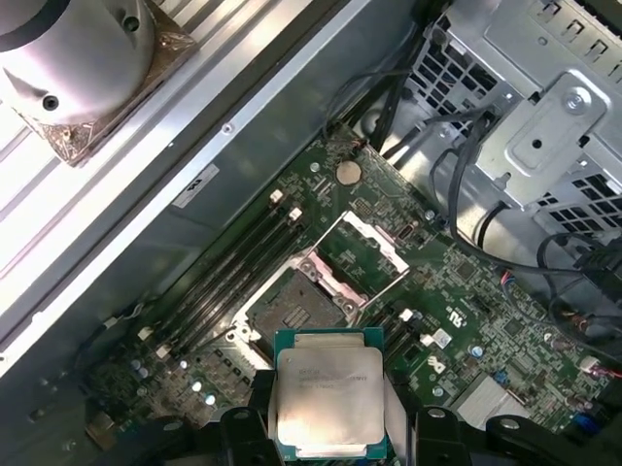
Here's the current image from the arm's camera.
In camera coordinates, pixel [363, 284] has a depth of 0.310 m.
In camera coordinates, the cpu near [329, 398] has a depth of 0.153 m.
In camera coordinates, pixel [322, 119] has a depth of 0.298 m.
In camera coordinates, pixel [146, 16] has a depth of 0.327 m.
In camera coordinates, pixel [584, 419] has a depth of 0.295 m.
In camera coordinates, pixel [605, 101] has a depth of 0.234 m.
